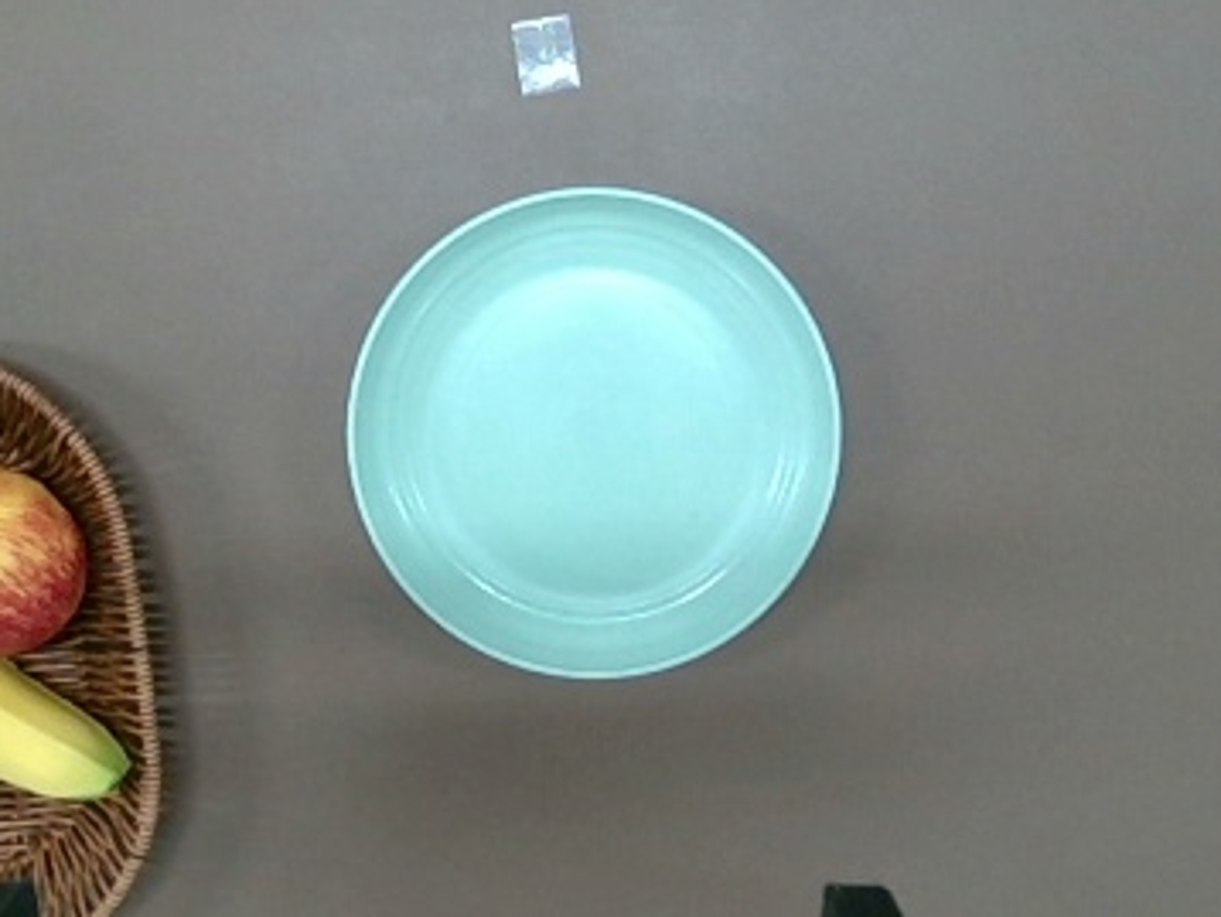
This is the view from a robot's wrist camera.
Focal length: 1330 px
Estimate the plate at (595,407)'s real width, not how big it looks in the image.

197 mm.

Compute the depth of the small pale scrap at (543,39) in camera coordinates.

537 mm.

What's the camera's distance to the plate at (595,407)?

547 mm.

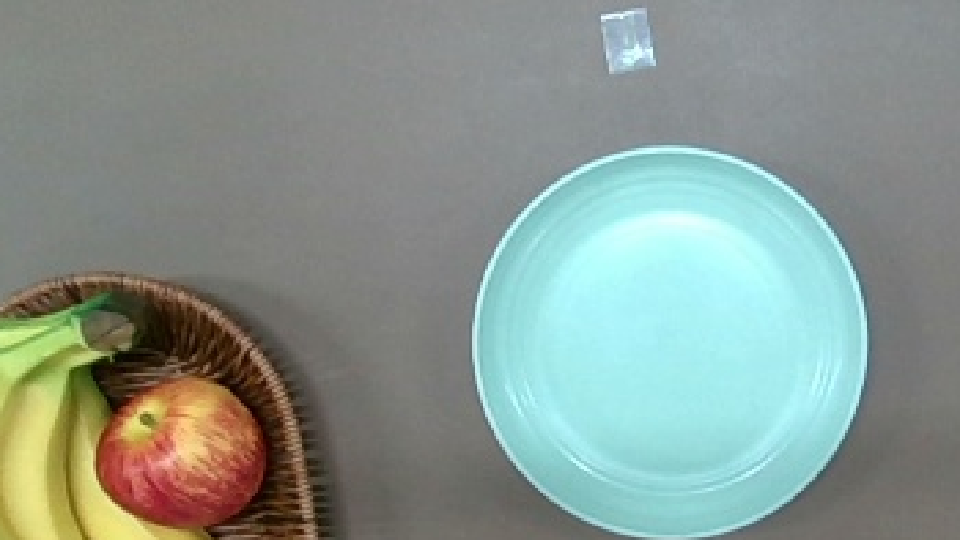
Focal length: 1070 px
Compute the depth of the plate at (673,344) in camera coordinates.

550 mm.

What's the camera's distance to the small pale scrap at (629,53)?

541 mm.

